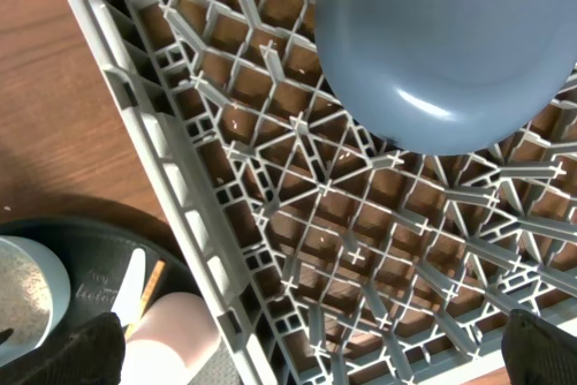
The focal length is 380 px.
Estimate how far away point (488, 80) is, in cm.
24.4
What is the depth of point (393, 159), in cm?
32.9
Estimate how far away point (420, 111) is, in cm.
25.4
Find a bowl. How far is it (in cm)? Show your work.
Location: (446, 69)
Edges: (326, 77), (566, 77)
Apparent span = 566 - 326 = 240 px
Real span ≈ 16.5 cm
Depth = focal length · real span / apparent span = 380 · 16.5 / 240 = 26.1 cm
